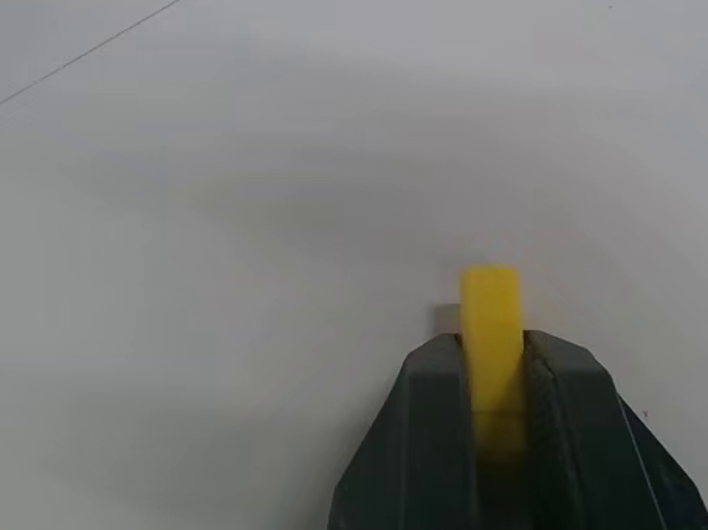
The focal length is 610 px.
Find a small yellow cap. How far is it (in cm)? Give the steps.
Pixel: (491, 323)
Opposite edges: (489, 264), (494, 467)
Apparent size = √((494 − 489)² + (467 − 264)²) = 203 px
Actual size ≈ 3.1 cm
Depth = focal length × actual size ÷ apparent size = 610 × 3.1 ÷ 203 = 9.3 cm
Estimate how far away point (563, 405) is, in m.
0.072
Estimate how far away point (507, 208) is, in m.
0.118
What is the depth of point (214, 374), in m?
0.099
